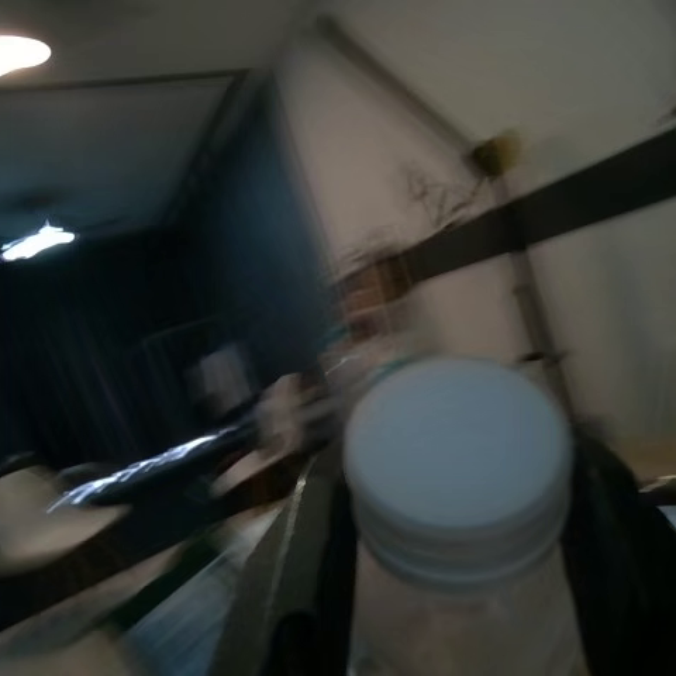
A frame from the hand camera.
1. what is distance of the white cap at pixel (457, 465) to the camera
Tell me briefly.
Maybe 81 millimetres.
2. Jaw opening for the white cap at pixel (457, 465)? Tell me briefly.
Close to 33 millimetres.
